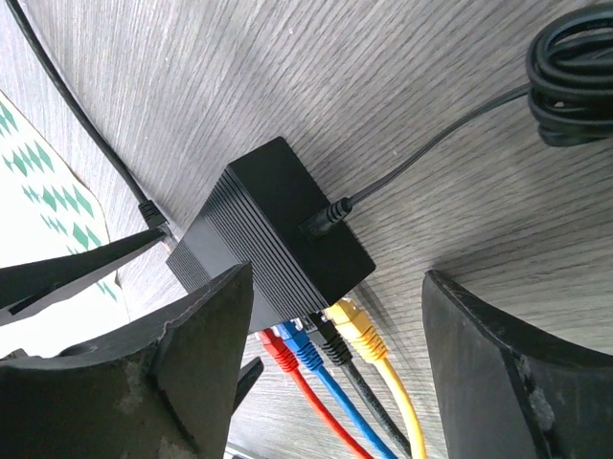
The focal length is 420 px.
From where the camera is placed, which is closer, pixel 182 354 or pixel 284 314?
pixel 182 354

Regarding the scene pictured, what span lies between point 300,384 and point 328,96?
175mm

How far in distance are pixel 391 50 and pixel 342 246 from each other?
0.075 metres

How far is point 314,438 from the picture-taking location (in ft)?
1.089

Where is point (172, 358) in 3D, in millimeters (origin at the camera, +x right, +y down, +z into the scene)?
(-26, 26, 84)

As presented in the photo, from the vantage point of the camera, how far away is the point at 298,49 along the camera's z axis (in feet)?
0.456

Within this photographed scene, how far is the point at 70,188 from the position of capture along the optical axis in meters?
0.470

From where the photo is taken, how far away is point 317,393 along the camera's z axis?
0.909ft

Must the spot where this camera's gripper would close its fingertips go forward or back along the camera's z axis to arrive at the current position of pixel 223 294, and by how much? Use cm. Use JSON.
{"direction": "back", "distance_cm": 3.0}

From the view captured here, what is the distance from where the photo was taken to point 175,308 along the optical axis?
0.351ft

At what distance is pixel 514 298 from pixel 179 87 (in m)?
0.175

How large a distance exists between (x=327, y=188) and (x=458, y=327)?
8.3 centimetres

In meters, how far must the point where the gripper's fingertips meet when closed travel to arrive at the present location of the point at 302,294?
0.020

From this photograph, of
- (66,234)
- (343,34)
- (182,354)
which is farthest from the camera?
(66,234)

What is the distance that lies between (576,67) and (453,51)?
0.148ft

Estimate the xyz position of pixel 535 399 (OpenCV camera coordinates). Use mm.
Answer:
(34, 25, 58)

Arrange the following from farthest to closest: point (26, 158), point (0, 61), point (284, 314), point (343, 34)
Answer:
point (26, 158) > point (0, 61) > point (284, 314) > point (343, 34)

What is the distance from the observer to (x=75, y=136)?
0.364 m

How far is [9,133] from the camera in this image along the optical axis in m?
0.544

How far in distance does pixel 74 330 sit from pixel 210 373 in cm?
77.3

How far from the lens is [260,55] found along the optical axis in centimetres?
15.4

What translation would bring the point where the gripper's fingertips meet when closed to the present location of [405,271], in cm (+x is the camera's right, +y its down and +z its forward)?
(2.8, -0.1, 0.7)

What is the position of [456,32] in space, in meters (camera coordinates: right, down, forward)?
(0.037, -0.049, 0.099)

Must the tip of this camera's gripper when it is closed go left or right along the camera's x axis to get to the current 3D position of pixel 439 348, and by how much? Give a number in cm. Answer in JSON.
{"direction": "right", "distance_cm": 2.9}

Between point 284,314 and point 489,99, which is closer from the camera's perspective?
point 489,99

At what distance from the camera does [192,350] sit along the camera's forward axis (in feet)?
0.312

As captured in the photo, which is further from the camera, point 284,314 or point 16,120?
point 16,120
